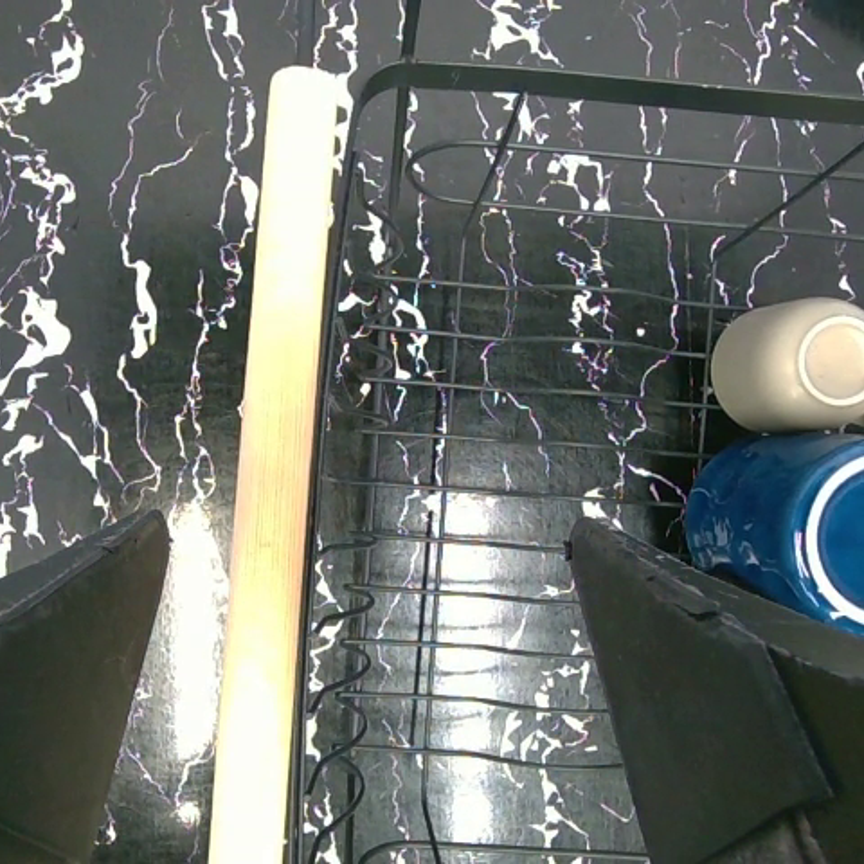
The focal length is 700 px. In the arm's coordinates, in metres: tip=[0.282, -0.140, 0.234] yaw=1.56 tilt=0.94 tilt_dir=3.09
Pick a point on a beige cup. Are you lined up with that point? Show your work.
Beige cup: at (803, 366)
Where the gripper would land, going straight down: (351, 507)
Error right in the image ≈ 0.197 m
Error up in the image ≈ 0.066 m
Image right, in the arm's axes = (cos(yaw), sin(yaw)) = (cos(1.56), sin(1.56)) = (0.011, 1.000)
Image up, in the arm's axes = (-sin(yaw), cos(yaw)) = (-1.000, 0.011)
Move = error right × image right + error up × image up = 0.197 × (0.011, 1.000) + 0.066 × (-1.000, 0.011) = (-0.064, 0.198) m
Goal = tip + move = (0.282, -0.140) + (-0.064, 0.198) = (0.218, 0.058) m
Distance to move = √((-0.064)² + 0.198²) = 0.208 m
Lined up (within 0.02 m)? 0.208 ≥ 0.02, so no
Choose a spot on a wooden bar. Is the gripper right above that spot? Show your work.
Wooden bar: at (274, 468)
Where the gripper would land, going straight down: (351, 507)
Error right in the image ≈ -0.023 m
Error up in the image ≈ 0.013 m
Image right, in the arm's axes = (cos(yaw), sin(yaw)) = (cos(1.56), sin(1.56)) = (0.011, 1.000)
Image up, in the arm's axes = (-sin(yaw), cos(yaw)) = (-1.000, 0.011)
Move = error right × image right + error up × image up = -0.023 × (0.011, 1.000) + 0.013 × (-1.000, 0.011) = (-0.013, -0.023) m
Goal = tip + move = (0.282, -0.140) + (-0.013, -0.023) = (0.269, -0.163) m
Distance to move = √((-0.013)² + (-0.023)²) = 0.026 m
Lined up (within 0.02 m)? 0.026 ≥ 0.02, so no
